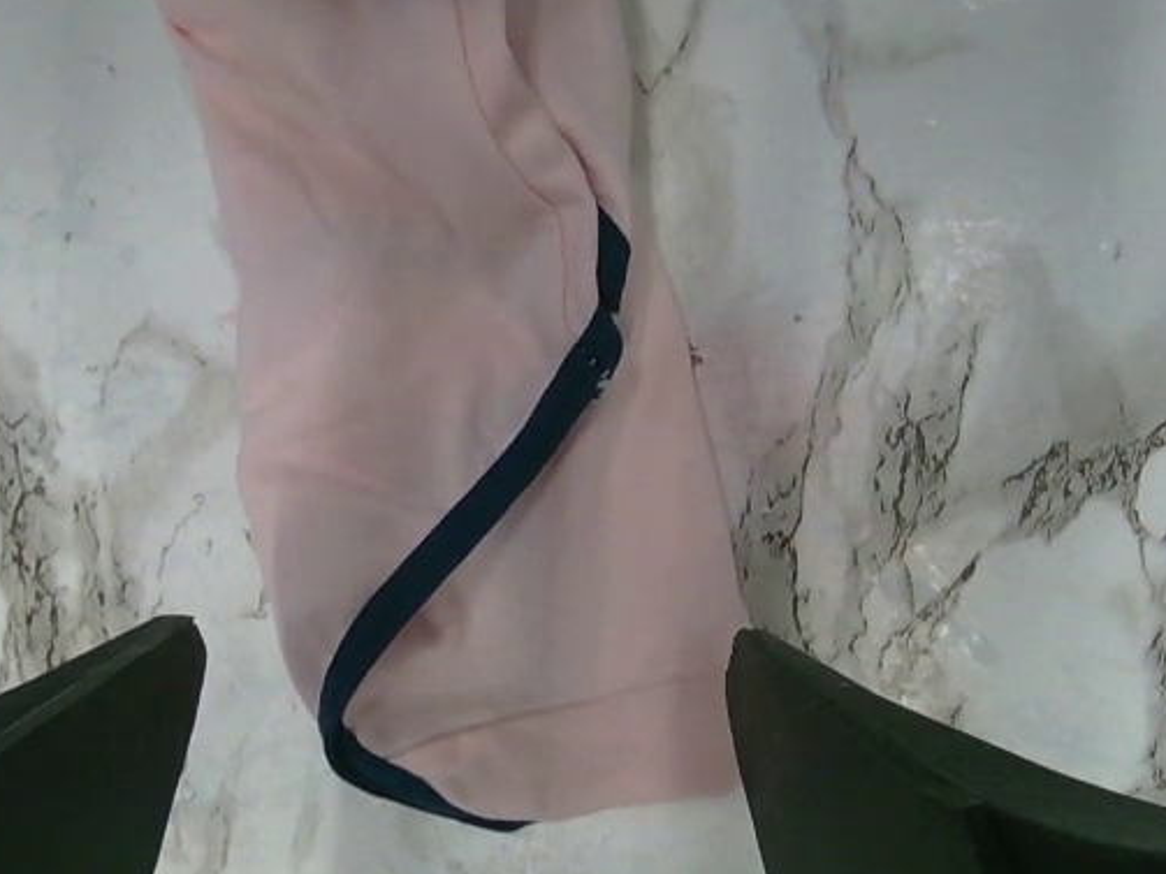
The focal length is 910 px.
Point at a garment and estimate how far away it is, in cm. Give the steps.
Pixel: (483, 504)
Opposite edges: (242, 416), (685, 340)
Span in the image = √((685 − 242)² + (416 − 340)²) = 449 px
Actual span ≈ 9.4 cm
Depth = focal length × actual span ÷ span in the image = 910 × 9.4 ÷ 449 = 19.1 cm
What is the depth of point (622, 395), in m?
0.183
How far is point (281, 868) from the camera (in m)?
0.219
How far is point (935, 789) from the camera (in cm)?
8.1
